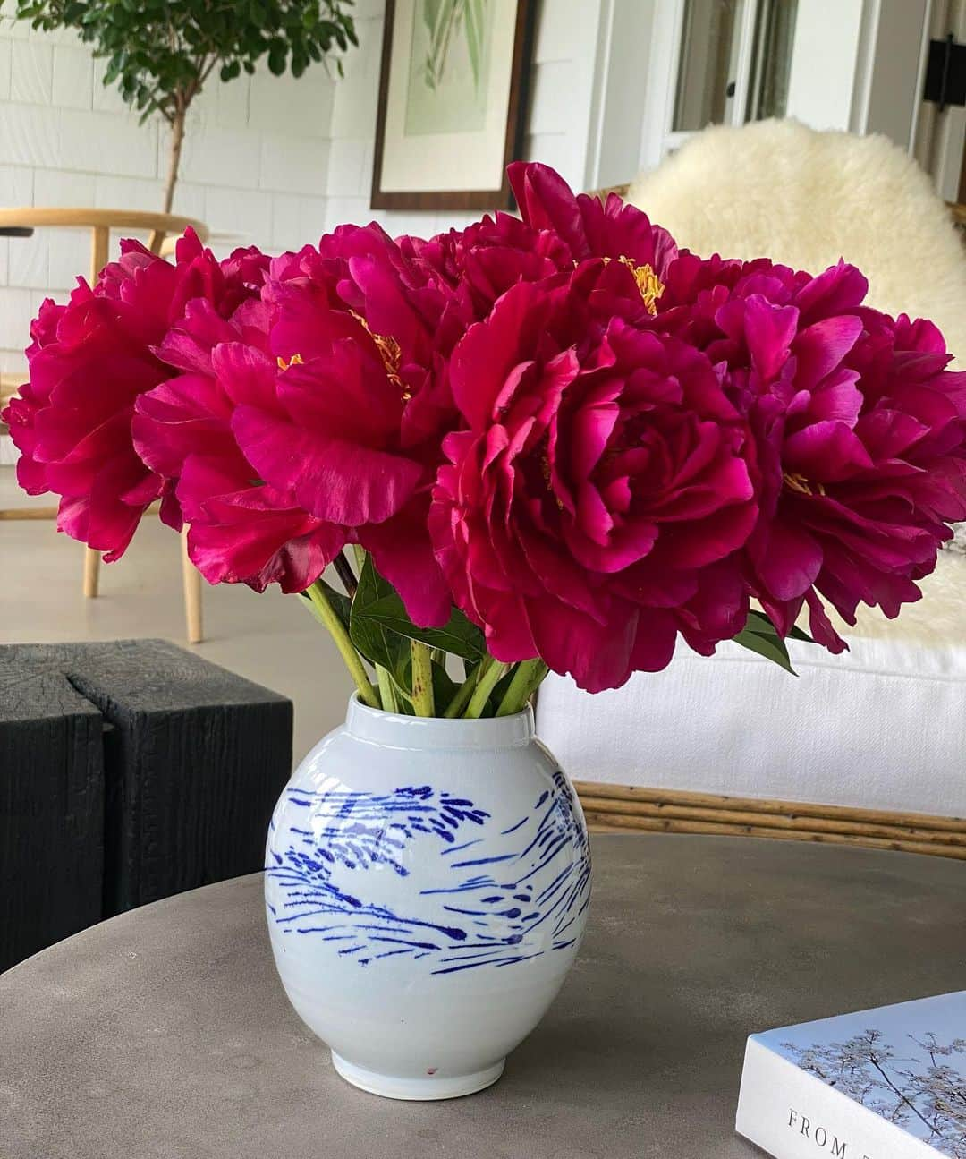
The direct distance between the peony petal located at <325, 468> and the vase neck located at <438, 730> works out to 213 mm.
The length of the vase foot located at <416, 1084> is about 89 mm.
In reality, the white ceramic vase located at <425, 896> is 170 mm wide.
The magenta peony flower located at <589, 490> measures 149 mm across.
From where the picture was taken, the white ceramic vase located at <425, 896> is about 1129 mm away.
